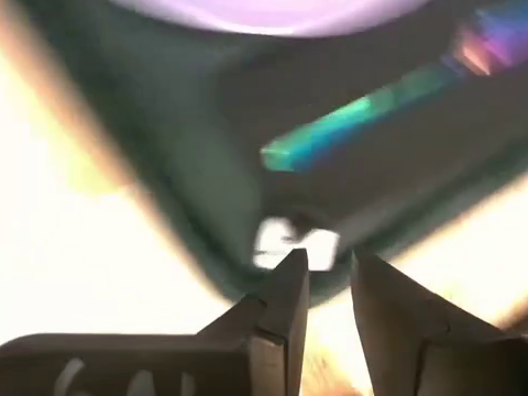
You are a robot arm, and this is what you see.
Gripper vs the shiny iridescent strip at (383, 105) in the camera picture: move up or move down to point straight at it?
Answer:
up
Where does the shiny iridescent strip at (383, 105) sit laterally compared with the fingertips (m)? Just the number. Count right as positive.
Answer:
0.046
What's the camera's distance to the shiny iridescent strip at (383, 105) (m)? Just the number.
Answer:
0.228
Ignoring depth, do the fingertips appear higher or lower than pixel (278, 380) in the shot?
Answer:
higher
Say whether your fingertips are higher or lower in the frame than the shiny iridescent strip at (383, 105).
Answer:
lower
